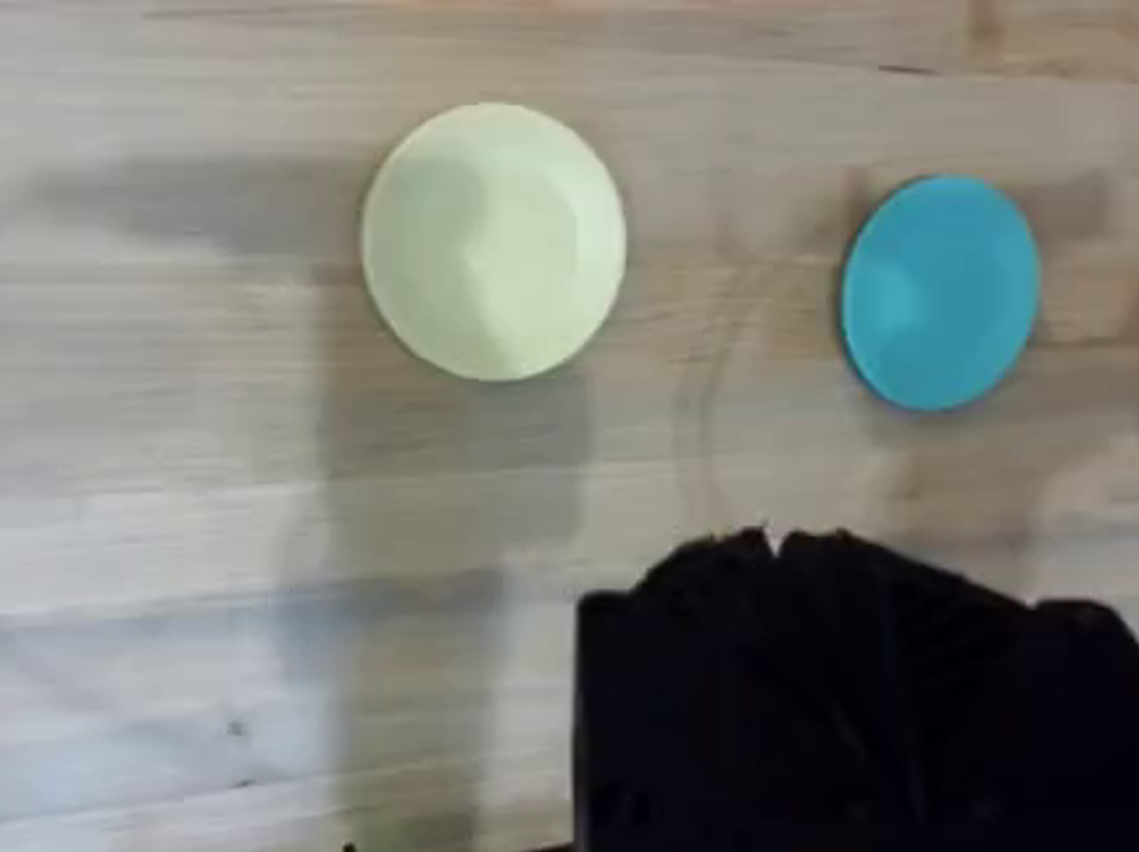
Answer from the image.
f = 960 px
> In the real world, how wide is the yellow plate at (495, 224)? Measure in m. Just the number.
0.113
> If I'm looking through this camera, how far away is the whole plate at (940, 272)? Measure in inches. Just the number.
18.9
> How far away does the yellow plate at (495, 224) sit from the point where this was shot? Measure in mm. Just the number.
412
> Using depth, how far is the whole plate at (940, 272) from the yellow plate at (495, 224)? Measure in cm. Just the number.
22.9
